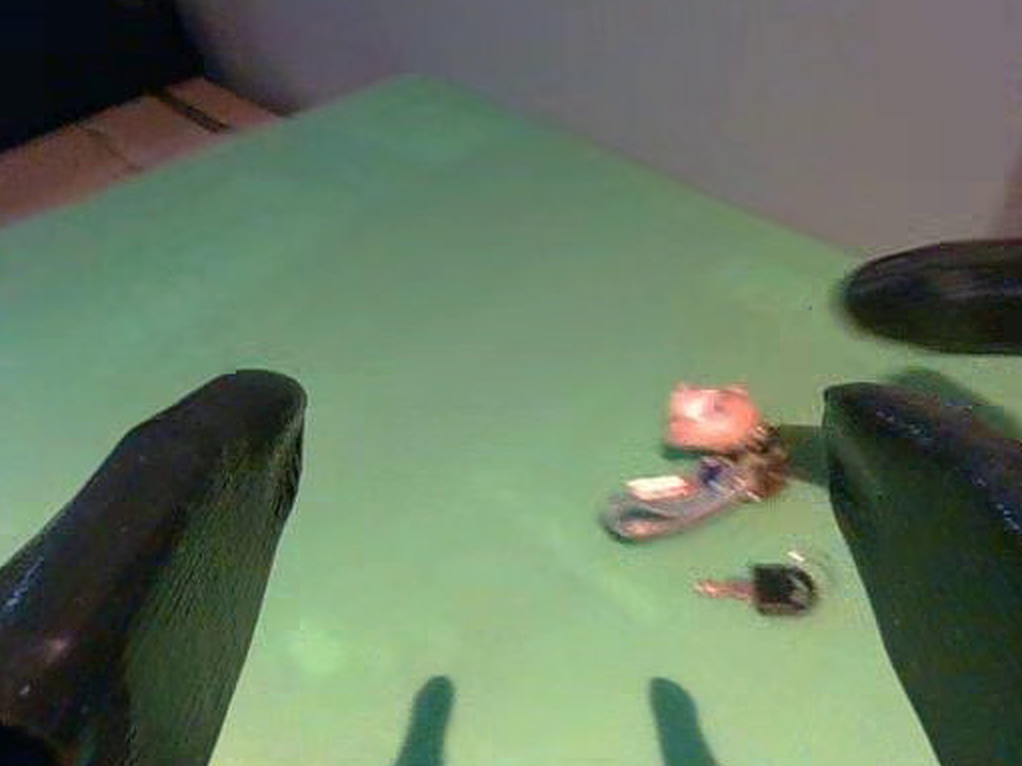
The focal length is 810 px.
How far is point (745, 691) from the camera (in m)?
0.279
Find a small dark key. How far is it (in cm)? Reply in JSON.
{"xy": [779, 591], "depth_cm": 29.9}
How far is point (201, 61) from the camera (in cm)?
93.2
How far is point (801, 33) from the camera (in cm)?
40.7
